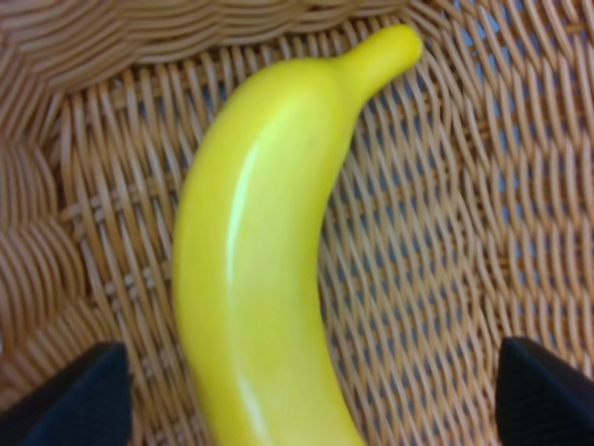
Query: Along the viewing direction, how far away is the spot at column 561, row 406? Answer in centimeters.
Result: 9.3 centimetres
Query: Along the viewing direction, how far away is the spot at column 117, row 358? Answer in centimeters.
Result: 11.2 centimetres
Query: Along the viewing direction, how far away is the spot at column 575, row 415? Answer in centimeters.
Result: 8.9 centimetres
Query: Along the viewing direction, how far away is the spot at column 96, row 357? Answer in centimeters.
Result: 10.7 centimetres
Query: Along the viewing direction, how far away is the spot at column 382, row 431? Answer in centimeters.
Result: 21.8 centimetres
